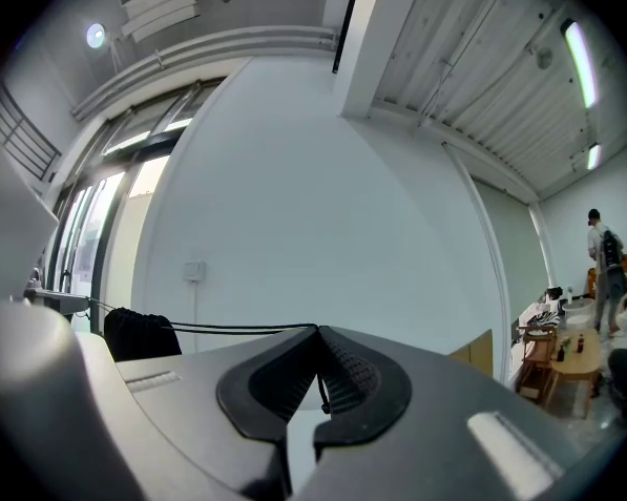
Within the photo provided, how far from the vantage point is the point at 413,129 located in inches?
44.26

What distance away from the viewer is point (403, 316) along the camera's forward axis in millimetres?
651

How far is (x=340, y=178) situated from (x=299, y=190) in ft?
0.817

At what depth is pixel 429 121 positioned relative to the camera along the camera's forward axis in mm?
992

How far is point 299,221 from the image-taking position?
0.720m

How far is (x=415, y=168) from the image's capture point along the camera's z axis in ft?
3.153

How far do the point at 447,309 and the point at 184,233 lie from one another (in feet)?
4.667

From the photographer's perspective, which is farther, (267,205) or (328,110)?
(328,110)

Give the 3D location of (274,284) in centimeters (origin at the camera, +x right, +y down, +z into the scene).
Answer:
(-15.8, 13.7, 62.8)

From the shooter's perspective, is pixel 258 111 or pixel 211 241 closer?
pixel 211 241

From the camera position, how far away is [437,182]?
96.6 centimetres

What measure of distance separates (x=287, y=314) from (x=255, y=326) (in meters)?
0.133

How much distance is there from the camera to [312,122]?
95.7 cm

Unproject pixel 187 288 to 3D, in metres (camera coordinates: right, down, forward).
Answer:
(-0.546, 0.165, 0.574)

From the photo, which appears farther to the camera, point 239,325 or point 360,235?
point 360,235

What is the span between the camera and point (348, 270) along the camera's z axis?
682mm

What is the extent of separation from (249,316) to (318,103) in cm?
162.6

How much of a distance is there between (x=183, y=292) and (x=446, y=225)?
1518 millimetres

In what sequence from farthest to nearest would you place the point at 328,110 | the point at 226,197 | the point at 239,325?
the point at 328,110 > the point at 226,197 > the point at 239,325

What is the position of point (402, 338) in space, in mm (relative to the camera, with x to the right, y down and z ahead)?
(410, 409, 619)

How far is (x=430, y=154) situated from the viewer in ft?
3.504

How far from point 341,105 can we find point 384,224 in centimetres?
117.3

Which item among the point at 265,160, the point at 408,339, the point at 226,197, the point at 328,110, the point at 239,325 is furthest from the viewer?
the point at 328,110
